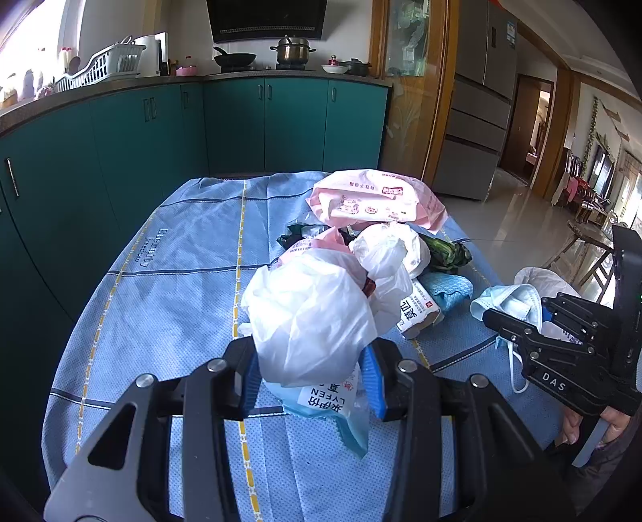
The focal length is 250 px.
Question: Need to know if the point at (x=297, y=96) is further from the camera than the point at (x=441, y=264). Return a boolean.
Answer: true

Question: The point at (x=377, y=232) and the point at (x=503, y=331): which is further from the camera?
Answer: point at (x=377, y=232)

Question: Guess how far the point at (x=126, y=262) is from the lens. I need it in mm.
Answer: 257

